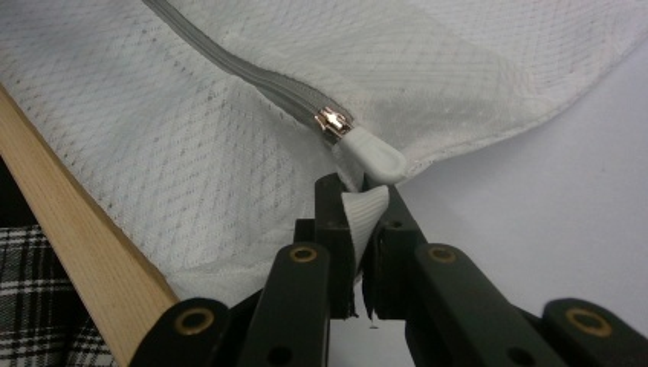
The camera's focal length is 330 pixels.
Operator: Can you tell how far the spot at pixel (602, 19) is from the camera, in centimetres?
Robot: Maybe 19.7 cm.
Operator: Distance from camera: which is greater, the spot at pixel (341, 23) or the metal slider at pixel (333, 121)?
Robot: It's the spot at pixel (341, 23).
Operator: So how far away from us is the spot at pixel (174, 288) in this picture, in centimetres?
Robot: About 10.9 cm.
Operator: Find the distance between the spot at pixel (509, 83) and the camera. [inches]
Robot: Close to 5.8 in.
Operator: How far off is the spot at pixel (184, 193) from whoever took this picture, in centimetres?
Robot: I'd say 12.7 cm.
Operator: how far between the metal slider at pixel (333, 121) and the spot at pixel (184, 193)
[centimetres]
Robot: Just about 6.9 cm.
